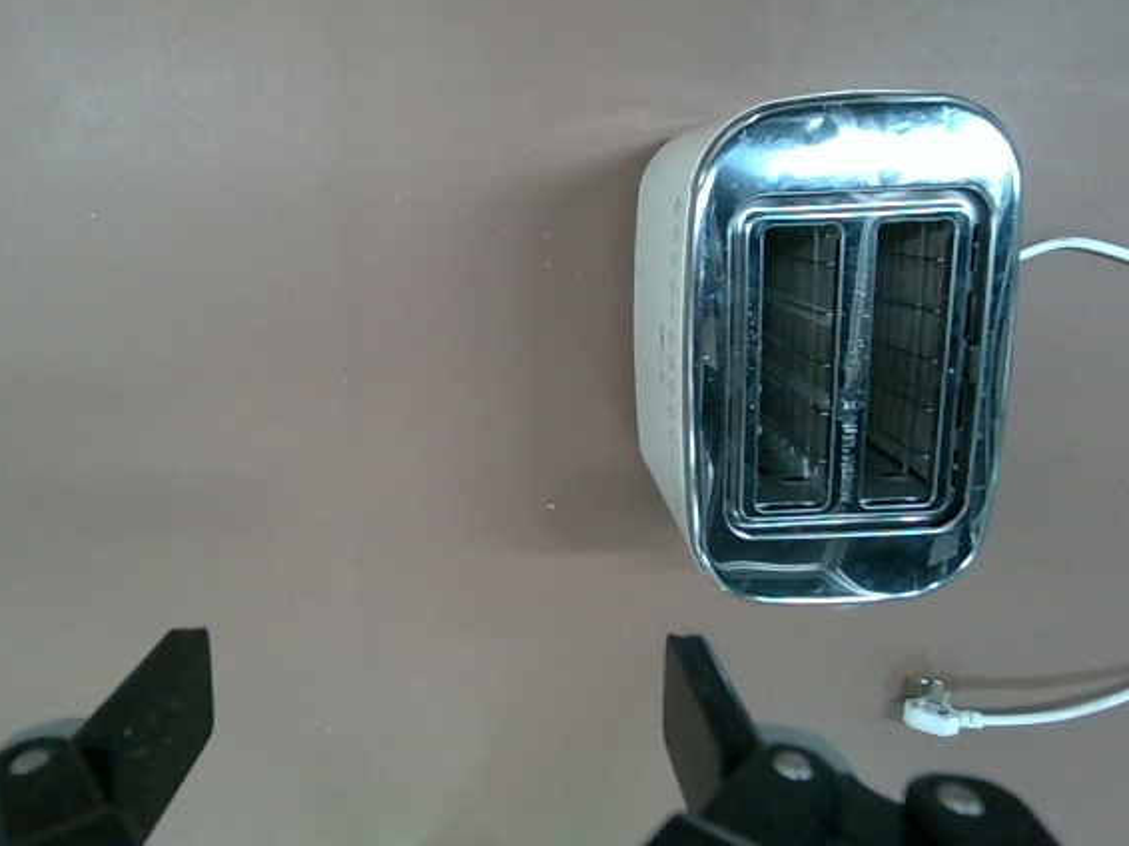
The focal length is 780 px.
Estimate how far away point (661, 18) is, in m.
0.500
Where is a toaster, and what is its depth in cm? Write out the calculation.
Location: (842, 348)
Endpoints: (880, 90), (880, 599)
Apparent size = 599 - 90 = 509 px
True size: about 24.7 cm
Depth = focal length * true size / apparent size = 780 * 24.7 / 509 = 37.9 cm
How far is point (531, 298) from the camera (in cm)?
53.8
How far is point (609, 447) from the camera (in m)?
0.559
